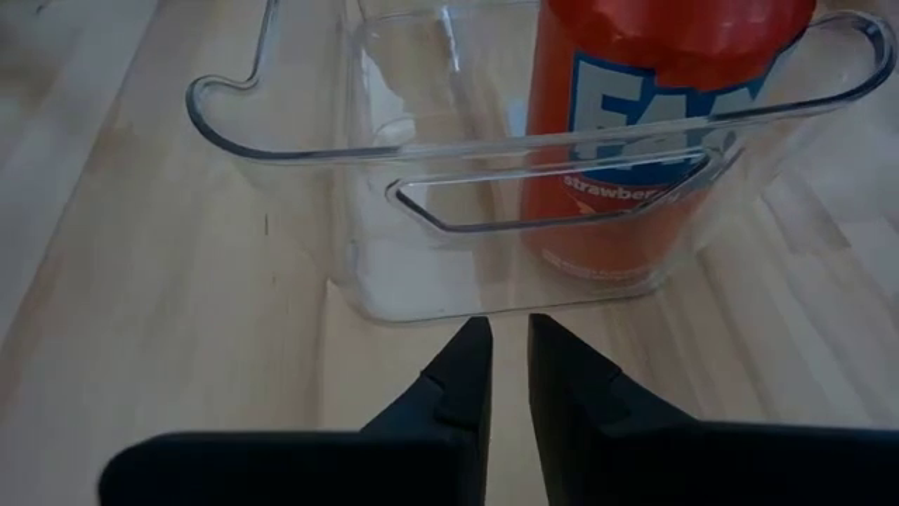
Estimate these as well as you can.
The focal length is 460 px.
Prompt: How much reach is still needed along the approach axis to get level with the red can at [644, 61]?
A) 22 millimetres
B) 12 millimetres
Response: A

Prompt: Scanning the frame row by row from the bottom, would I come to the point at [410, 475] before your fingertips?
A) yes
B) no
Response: A

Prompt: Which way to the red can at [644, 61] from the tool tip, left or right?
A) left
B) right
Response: B

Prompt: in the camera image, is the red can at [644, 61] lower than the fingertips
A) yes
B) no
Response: B

